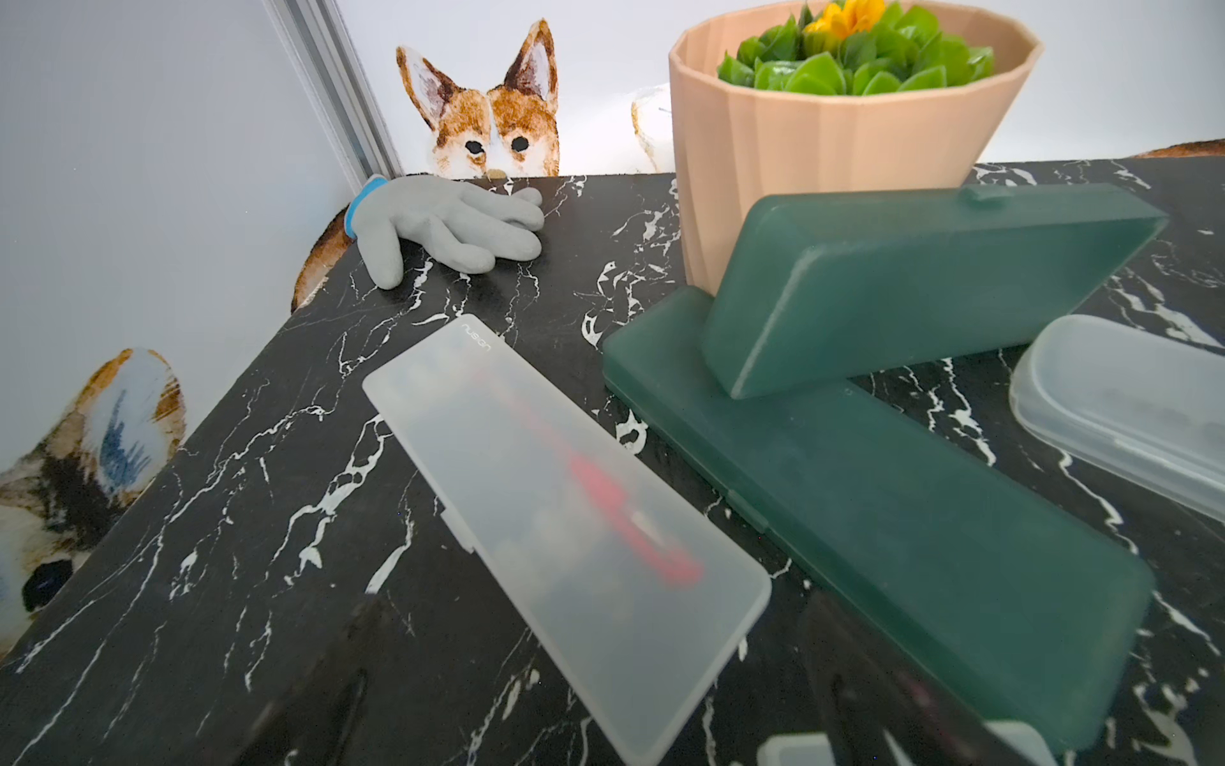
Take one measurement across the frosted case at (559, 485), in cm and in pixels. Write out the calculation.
True size: about 19.2 cm
Endpoints: (441, 328), (710, 686)
Apparent size = sqrt((710 - 441)^2 + (686 - 328)^2) = 448 px
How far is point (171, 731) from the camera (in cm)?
14.9
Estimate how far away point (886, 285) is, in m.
0.148
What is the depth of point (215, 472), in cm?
21.9
